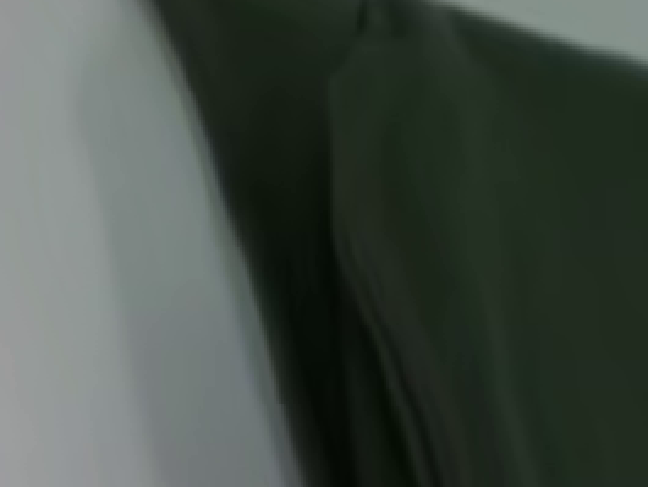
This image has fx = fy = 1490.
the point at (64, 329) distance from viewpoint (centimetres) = 22.9
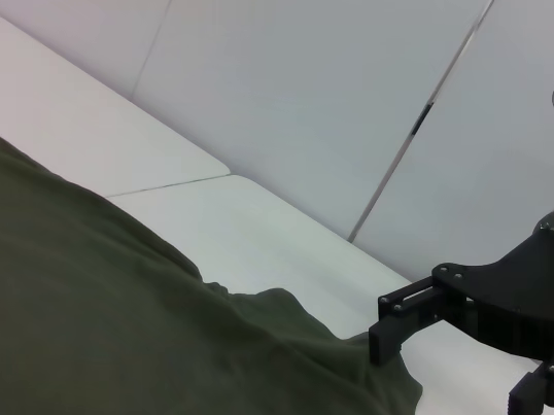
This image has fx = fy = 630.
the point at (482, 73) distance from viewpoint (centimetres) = 71.8
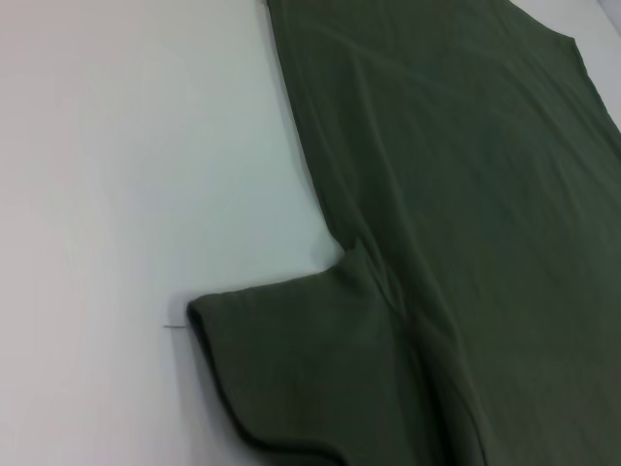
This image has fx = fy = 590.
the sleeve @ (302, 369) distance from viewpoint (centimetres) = 22.6
